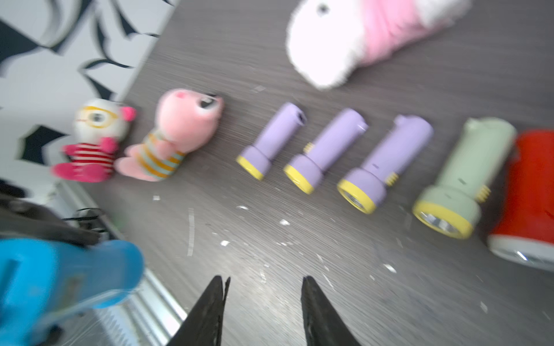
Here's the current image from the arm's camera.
I'd like to know which is nearer the camera: the blue flashlight near (59,278) or pixel (418,324).
Answer:
The blue flashlight near (59,278), it seems.
How much is the distance from the blue flashlight near (59,278) to pixel (251,170), in centimetres? Round it.
Answer:
Estimated: 22 cm.
Distance between pixel (452,203) and pixel (418,324) please
Report lengths in centimetres. Round it.
Answer:
My estimate is 12 cm.
distance camera pixel (252,314)
Report lengths in centimetres. Round it.
Answer:
It's roughly 27 cm from the lens.
please estimate depth for pixel (375,269)
Report lengths in centimetres. Round it.
Answer:
Roughly 23 cm.
